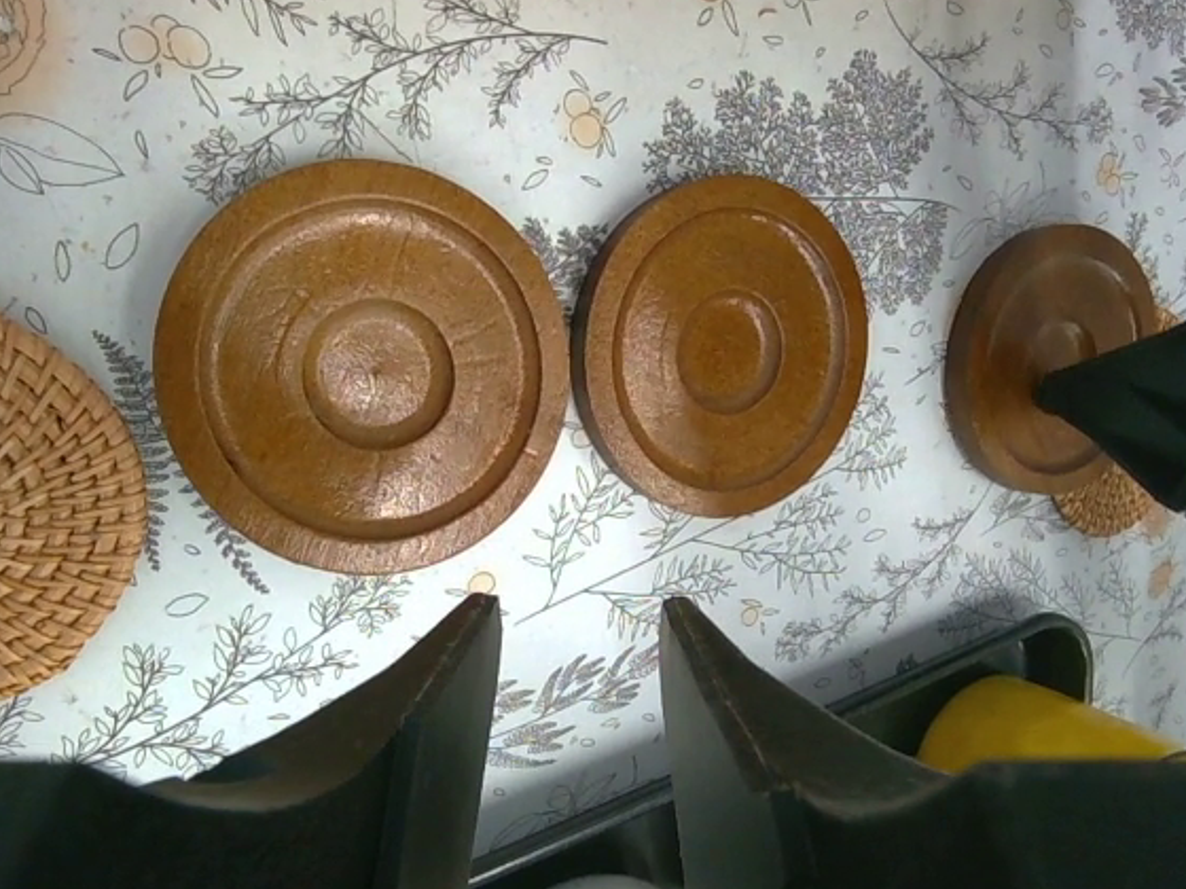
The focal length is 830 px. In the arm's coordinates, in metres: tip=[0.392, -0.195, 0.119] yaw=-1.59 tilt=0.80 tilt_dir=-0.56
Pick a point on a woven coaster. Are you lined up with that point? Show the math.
Woven coaster: at (9, 504)
Going straight down, the gripper lands at: (421, 506)
Gap right in the image: about -0.097 m
Gap up in the image: about 0.009 m
Image right, in the arm's axes = (cos(yaw), sin(yaw)) = (cos(-1.59), sin(-1.59)) = (-0.019, -1.000)
Image up, in the arm's axes = (-sin(yaw), cos(yaw)) = (1.000, -0.019)
Move = gap right * image right + gap up * image up = -0.097 * (-0.019, -1.000) + 0.009 * (1.000, -0.019) = (0.011, 0.097) m
Goal = tip + move = (0.392, -0.195) + (0.011, 0.097) = (0.403, -0.098) m
Distance to move = sqrt(0.011^2 + 0.097^2) = 0.098 m
Lined up (within 0.02 m)? 0.098 >= 0.02, so no
